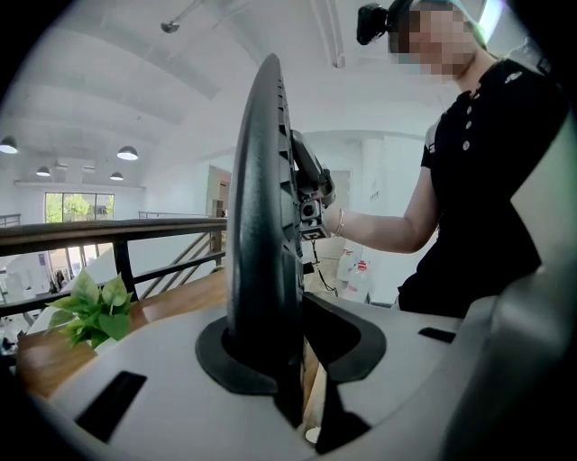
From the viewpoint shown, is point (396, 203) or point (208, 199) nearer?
point (396, 203)

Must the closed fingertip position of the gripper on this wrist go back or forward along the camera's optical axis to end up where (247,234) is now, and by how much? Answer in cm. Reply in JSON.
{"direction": "back", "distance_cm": 4.7}

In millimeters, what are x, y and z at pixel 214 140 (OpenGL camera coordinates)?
(-1435, 1707, -2203)

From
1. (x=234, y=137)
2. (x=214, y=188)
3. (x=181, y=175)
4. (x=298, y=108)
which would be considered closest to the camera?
(x=298, y=108)

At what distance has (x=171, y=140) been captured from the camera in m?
2.717

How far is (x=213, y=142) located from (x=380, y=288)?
3.634 metres

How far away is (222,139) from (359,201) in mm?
3300

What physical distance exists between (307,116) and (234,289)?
2197mm

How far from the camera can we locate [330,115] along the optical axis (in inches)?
57.58

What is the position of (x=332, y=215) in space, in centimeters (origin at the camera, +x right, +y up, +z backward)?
(8.8, 2.3, -26.0)

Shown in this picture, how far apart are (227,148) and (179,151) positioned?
1827 millimetres

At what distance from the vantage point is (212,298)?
45.0cm

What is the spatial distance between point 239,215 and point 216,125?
10.493 ft

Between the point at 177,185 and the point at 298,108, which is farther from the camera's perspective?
the point at 177,185

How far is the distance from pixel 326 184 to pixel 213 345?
0.251 meters

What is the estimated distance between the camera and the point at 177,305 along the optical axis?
0.360 metres

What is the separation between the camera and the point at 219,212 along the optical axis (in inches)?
93.25

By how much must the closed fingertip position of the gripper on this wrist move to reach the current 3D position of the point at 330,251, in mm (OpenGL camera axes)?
(1109, -592, -3320)

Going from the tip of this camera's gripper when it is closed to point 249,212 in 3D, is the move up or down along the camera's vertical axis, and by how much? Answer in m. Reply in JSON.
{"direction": "up", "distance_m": 0.061}

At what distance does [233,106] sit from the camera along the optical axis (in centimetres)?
195.2

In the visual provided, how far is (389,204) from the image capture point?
1.356 metres

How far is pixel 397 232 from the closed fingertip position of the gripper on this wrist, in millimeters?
302

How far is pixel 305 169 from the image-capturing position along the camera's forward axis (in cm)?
19.4

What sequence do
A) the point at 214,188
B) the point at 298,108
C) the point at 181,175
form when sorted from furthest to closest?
the point at 214,188
the point at 181,175
the point at 298,108

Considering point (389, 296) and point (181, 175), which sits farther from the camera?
point (181, 175)

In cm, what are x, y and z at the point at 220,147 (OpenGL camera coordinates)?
(-124.4, 148.5, -216.1)

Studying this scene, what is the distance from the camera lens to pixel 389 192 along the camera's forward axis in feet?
4.414
